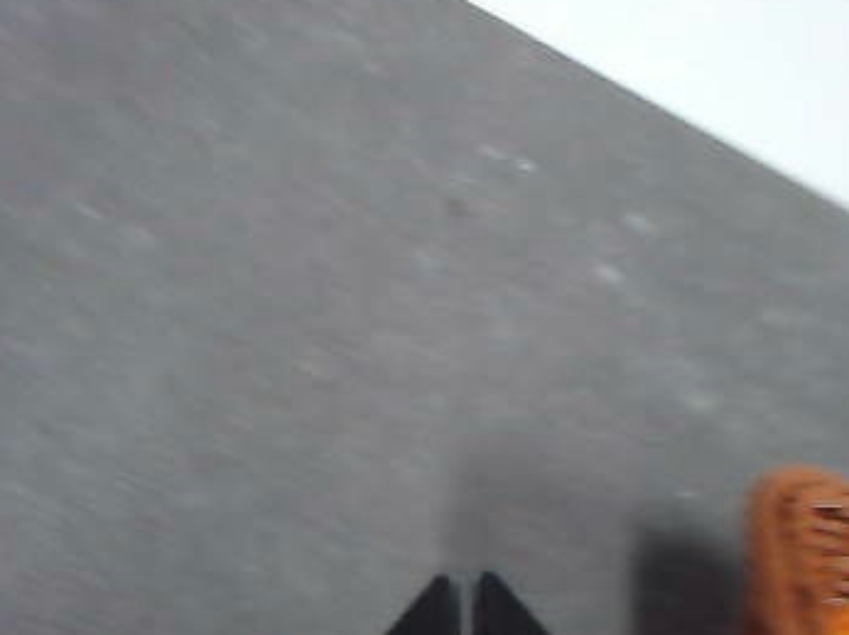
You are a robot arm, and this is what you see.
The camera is 21 cm above the table.
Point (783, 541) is 7 cm above the table.
